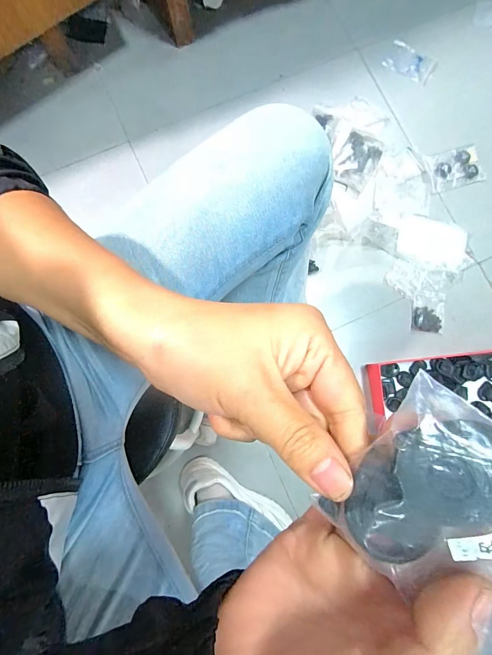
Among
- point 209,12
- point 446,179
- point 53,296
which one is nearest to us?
point 53,296

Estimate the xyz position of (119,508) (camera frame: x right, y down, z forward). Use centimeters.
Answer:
(-13.3, 19.1, 33.1)

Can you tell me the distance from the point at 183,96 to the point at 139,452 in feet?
2.555

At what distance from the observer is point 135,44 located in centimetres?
75.3

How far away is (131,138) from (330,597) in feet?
2.825

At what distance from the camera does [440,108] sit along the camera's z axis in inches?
30.71

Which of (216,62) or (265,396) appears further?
(216,62)

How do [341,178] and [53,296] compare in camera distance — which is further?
[341,178]

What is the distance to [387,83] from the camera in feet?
2.537

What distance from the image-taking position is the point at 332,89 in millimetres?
774

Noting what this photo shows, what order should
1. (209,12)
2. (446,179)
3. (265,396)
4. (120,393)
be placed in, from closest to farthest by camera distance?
1. (265,396)
2. (120,393)
3. (446,179)
4. (209,12)

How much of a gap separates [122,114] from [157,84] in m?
0.116

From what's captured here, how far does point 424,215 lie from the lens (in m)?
0.698

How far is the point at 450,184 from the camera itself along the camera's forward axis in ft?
2.329

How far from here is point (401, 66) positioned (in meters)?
0.760

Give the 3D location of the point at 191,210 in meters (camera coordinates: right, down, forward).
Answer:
(-0.051, -0.109, 0.292)

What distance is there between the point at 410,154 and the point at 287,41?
427 mm

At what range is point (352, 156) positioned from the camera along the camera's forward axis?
72.0 cm

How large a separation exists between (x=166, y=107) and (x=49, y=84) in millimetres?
295

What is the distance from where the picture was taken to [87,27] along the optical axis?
0.751 m

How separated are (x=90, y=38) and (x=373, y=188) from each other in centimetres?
76.1

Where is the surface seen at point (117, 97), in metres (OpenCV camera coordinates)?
(-0.301, -0.538, 0.738)

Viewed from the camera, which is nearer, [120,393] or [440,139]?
[120,393]
